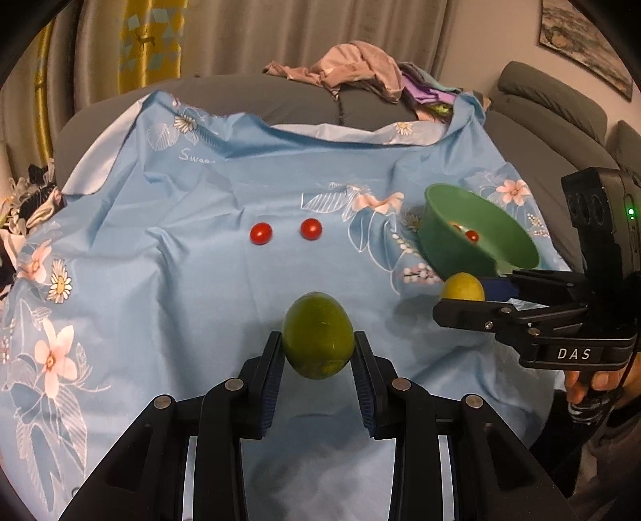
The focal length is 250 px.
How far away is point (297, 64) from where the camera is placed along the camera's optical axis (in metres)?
0.746

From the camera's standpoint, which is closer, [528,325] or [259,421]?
[259,421]

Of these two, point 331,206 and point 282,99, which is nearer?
point 331,206

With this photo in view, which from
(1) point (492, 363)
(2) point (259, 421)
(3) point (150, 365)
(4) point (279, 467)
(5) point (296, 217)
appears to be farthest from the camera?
(5) point (296, 217)

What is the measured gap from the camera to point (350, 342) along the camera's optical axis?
103 mm

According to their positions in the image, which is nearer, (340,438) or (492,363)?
(340,438)

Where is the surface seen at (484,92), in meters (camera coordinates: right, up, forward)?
(0.901, 0.989, 0.832)

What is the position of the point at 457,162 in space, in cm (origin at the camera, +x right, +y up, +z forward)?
(43.4, 35.3, 62.8)

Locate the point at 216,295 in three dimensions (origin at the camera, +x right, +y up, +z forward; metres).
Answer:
(-0.105, -0.021, 0.236)

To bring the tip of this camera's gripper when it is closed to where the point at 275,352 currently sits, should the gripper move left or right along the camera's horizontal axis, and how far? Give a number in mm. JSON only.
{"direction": "left", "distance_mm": 18}

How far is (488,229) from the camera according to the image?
1.181 ft

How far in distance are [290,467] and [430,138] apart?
2.539 ft

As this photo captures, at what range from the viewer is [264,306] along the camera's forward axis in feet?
0.778

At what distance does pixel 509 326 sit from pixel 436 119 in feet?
2.627

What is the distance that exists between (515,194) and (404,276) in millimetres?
605

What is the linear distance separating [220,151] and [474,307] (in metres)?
0.544

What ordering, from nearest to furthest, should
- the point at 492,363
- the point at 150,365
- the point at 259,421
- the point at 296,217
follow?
the point at 259,421
the point at 150,365
the point at 492,363
the point at 296,217

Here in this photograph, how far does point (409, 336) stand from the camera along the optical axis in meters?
0.231

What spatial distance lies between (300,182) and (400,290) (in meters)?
0.267

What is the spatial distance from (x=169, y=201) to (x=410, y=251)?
0.362 m

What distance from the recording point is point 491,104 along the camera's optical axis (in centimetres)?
71.6

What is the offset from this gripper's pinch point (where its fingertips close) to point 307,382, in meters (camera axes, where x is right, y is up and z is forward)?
(-0.009, -0.054, 0.058)

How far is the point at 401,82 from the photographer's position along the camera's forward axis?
506 mm

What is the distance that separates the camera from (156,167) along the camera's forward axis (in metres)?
0.370

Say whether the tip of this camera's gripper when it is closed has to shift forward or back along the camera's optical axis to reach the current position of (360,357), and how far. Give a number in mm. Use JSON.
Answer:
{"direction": "back", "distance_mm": 34}

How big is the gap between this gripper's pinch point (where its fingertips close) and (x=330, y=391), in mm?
82

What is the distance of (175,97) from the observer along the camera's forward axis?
1.187ft
